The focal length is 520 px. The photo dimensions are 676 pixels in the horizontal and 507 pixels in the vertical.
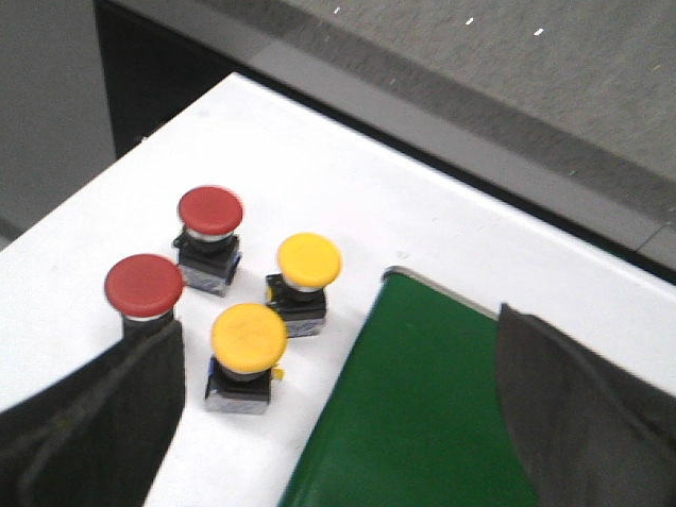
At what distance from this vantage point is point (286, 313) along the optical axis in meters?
0.322

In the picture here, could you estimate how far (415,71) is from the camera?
43.2 cm

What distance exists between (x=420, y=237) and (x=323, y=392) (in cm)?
16.2

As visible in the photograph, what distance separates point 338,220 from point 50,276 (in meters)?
0.208

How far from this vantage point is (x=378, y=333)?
29.0 centimetres

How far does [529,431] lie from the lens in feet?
0.316

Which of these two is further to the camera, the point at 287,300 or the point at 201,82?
the point at 201,82

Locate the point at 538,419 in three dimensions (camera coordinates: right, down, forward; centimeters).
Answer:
(3.5, 2.9, 9.4)

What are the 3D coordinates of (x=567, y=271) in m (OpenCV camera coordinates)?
(0.196, 0.015, 0.449)

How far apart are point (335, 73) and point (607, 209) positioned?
0.268 m

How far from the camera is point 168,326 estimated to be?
0.101 meters

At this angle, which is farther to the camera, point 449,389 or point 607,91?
point 607,91

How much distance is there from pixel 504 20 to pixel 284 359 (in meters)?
0.348

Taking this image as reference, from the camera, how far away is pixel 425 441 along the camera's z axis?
0.259m

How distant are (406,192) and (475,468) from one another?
25.9 centimetres

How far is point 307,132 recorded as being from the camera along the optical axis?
0.485 m

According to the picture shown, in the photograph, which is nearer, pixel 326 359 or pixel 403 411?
pixel 403 411

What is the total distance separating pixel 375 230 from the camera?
42.6 cm

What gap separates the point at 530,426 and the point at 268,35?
1.503 feet

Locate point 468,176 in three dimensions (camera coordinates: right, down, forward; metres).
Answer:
(0.123, -0.073, 0.491)

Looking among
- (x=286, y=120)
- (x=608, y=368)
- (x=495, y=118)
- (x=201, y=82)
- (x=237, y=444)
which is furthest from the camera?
(x=201, y=82)

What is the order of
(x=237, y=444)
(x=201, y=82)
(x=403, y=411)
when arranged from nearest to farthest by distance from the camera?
(x=403, y=411), (x=237, y=444), (x=201, y=82)

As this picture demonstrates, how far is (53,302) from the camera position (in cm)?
32.9
